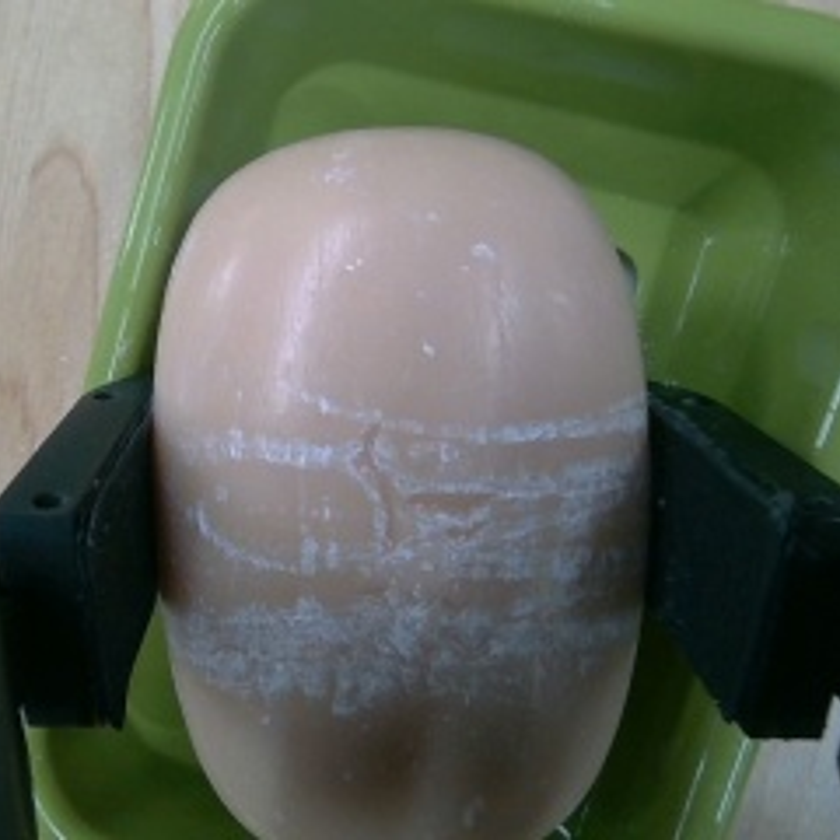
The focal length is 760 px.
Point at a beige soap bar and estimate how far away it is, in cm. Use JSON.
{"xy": [400, 376], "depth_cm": 6.6}
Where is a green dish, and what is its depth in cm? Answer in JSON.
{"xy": [743, 127], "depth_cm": 9.3}
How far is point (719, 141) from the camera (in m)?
0.097
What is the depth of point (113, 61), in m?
0.128
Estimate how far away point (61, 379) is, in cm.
13.6
